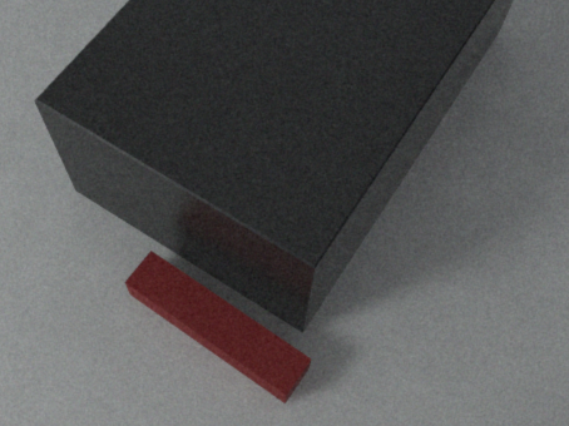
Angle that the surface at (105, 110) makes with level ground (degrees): 0
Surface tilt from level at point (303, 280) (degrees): 90
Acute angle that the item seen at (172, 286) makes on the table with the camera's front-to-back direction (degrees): 60
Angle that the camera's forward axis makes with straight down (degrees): 26
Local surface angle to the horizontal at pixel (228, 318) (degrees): 0
